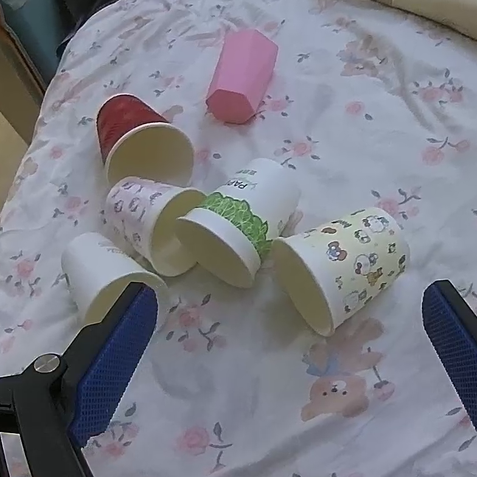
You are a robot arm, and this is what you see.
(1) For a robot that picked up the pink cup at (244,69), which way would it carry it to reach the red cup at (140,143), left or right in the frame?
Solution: Left
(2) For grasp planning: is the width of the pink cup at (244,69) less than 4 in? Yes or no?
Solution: Yes
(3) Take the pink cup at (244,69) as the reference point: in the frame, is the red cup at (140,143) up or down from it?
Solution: Down
